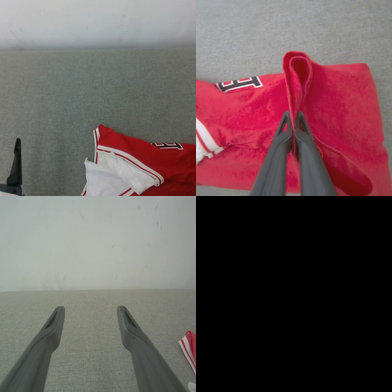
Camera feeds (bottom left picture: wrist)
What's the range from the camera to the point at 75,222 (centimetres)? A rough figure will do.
Roughly 48cm from the viewpoint.

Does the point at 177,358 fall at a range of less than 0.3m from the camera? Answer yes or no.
yes

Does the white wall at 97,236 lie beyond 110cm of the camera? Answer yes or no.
no

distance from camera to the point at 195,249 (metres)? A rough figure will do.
Maybe 0.55m.

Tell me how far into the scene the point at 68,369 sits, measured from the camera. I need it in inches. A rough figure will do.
The camera is 8in from the point at 68,369.

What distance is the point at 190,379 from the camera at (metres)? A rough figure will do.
0.20m.

